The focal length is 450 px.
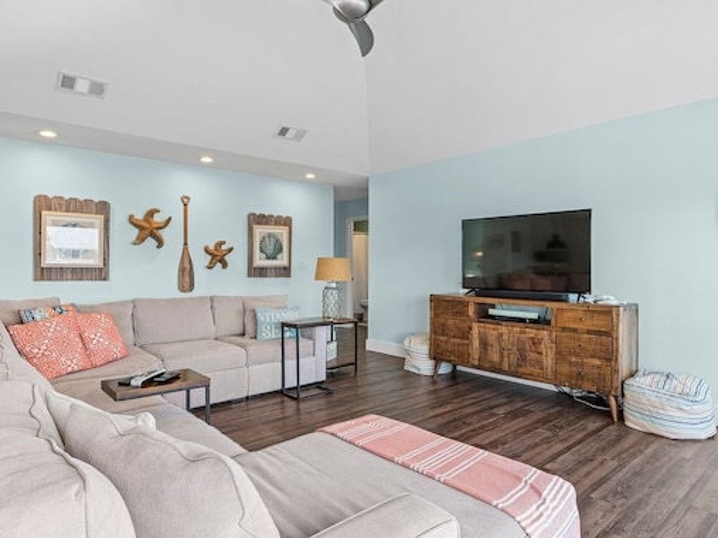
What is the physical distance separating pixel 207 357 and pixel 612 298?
353 cm

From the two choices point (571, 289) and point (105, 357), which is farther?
point (571, 289)

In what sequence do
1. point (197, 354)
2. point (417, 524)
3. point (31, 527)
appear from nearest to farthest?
point (31, 527) → point (417, 524) → point (197, 354)

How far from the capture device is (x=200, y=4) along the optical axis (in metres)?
3.25

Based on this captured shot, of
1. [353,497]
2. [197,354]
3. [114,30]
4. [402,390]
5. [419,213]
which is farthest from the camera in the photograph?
[419,213]

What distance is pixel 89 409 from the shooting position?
1119 mm

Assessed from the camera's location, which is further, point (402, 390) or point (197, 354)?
point (402, 390)

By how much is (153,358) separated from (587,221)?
3.78 meters

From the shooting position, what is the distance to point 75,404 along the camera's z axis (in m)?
1.19

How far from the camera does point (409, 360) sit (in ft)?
17.1

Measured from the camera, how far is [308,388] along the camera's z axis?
176 inches

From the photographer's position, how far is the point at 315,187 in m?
6.64

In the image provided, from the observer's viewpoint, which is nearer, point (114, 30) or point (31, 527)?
point (31, 527)

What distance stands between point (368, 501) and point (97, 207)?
452 centimetres

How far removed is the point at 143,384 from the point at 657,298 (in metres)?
4.04

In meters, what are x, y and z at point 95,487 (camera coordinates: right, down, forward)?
(-0.41, 0.34, 0.68)

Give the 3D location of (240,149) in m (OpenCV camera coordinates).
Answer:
(-1.30, -1.30, 4.80)

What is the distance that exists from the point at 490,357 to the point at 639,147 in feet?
7.40

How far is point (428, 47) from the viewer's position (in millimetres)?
4057

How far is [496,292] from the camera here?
4.64m

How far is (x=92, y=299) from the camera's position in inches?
185

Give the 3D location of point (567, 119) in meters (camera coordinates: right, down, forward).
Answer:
(1.93, -1.39, 4.31)

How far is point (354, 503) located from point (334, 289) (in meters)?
3.60
